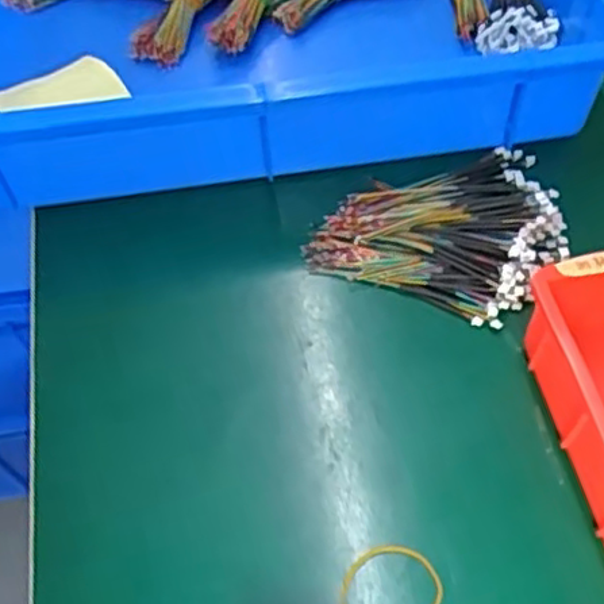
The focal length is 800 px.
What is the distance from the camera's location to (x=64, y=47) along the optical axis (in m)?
0.581

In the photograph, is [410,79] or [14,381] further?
[14,381]

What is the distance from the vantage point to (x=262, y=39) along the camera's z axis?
0.583m

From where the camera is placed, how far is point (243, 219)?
501 millimetres

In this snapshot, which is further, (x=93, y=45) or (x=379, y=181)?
(x=93, y=45)

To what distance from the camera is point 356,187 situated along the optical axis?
1.645ft

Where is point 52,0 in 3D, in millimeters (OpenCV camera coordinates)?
(-175, -212, 606)

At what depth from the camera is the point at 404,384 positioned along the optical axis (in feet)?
1.393

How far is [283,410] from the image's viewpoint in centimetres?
41.8

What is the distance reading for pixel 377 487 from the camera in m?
0.396

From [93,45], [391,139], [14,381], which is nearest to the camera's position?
[391,139]

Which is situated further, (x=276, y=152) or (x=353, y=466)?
(x=276, y=152)

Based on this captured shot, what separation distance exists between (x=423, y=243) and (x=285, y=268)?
0.082 metres

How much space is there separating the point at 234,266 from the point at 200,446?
4.72 inches

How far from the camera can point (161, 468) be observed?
1.327ft

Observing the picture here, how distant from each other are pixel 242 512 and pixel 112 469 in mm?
69

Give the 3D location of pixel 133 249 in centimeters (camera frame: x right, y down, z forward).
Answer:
(-10.0, -3.0, 49.3)

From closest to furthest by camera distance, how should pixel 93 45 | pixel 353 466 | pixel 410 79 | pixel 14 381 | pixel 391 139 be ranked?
pixel 353 466 → pixel 410 79 → pixel 391 139 → pixel 93 45 → pixel 14 381

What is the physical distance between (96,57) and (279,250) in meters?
0.202

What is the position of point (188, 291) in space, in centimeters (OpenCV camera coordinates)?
(-6.5, -0.5, 47.3)

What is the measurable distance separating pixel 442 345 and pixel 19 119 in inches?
9.83

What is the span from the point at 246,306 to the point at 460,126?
175mm

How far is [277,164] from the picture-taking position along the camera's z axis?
0.503 m
